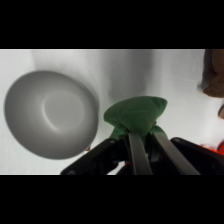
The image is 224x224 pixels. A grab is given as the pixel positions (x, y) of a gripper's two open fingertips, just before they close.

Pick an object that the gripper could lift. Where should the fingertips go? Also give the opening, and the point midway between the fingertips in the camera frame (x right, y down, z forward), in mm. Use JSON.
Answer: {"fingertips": [[53, 63], [54, 92]], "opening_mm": 52, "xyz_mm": [-111, -67, 229]}

